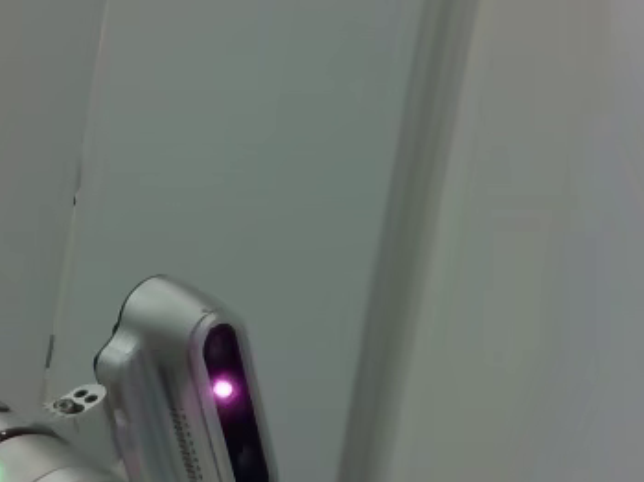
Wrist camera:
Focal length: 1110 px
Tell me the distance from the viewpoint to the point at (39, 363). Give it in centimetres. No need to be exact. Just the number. 147
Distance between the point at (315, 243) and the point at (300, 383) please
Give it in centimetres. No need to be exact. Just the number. 18
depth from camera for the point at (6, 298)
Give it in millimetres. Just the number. 1458
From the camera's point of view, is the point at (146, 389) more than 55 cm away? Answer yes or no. No.
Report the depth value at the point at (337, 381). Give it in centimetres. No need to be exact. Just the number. 139
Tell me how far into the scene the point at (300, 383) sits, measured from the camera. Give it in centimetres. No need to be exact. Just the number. 140
